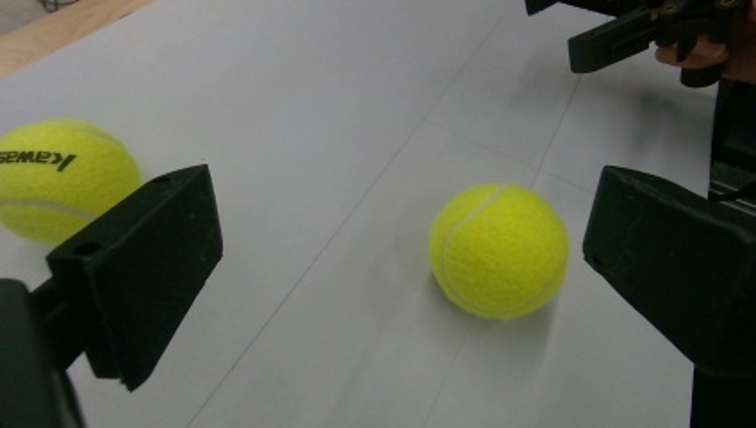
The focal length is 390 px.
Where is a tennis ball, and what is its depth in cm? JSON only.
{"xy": [496, 243], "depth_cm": 16.7}
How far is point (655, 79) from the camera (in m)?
0.35
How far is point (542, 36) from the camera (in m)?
0.38
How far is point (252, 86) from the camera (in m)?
0.31
